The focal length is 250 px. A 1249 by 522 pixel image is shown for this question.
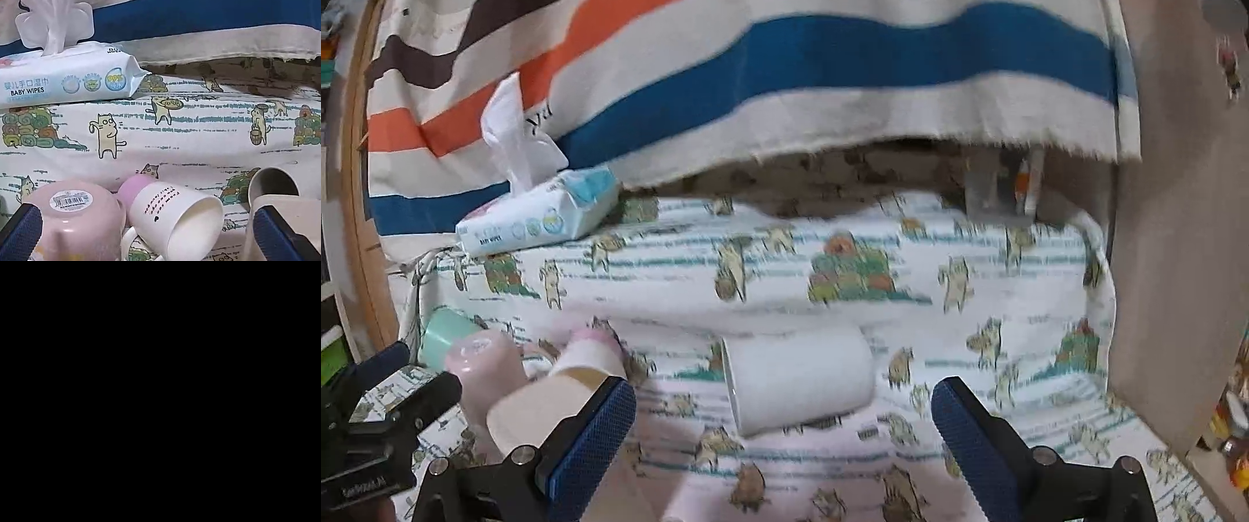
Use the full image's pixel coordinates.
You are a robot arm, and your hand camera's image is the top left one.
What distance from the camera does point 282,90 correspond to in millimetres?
417

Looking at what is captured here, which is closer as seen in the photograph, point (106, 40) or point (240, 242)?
point (240, 242)

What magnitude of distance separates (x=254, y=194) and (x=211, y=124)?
4.62 inches

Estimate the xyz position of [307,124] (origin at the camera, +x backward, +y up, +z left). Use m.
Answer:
(-0.340, 0.010, -0.226)

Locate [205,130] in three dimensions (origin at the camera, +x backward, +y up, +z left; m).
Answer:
(-0.306, 0.000, -0.055)

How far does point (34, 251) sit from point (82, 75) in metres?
0.18

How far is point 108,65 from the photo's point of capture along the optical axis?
27.0 centimetres

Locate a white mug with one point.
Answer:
[176, 228]

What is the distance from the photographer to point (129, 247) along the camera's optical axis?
0.816 ft

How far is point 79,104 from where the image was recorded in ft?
0.92

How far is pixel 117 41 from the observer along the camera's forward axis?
0.35 m

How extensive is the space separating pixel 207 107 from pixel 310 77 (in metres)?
0.37

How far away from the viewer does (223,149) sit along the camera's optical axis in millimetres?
313

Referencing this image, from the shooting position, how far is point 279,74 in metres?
0.49

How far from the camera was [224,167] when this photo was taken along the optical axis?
0.33 m

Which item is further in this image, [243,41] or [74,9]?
[243,41]

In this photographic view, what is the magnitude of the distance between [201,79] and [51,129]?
251 millimetres

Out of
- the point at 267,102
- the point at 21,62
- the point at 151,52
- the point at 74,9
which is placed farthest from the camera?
the point at 151,52

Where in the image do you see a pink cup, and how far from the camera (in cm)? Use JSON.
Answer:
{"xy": [80, 237], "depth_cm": 15.6}
